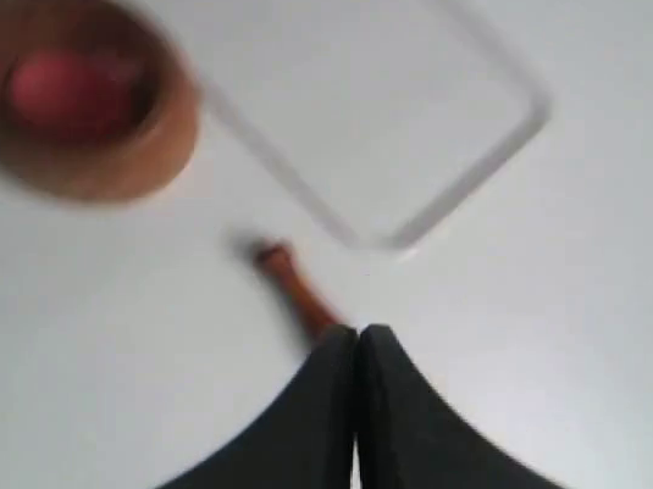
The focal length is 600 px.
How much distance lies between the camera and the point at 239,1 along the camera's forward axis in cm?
39.7

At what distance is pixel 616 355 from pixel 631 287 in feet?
0.170

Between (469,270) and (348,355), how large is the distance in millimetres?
312

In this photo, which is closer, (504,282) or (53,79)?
(53,79)

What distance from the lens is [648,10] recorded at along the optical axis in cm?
50.3

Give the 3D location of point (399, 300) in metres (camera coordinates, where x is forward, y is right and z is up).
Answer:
(0.382, 0.047, -0.036)

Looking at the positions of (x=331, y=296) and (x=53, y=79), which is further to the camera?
(x=331, y=296)

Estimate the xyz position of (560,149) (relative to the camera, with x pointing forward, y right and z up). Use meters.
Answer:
(0.440, 0.173, 0.070)

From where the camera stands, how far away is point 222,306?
352 millimetres

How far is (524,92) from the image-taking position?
17.41 inches

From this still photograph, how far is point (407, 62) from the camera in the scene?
0.421 m

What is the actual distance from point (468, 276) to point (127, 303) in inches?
8.38

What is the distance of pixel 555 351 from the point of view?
0.406 meters

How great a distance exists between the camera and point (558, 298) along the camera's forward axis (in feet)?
1.357

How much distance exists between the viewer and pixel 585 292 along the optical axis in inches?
16.56

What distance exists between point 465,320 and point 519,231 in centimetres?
7.7

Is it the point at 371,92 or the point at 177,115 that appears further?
the point at 371,92
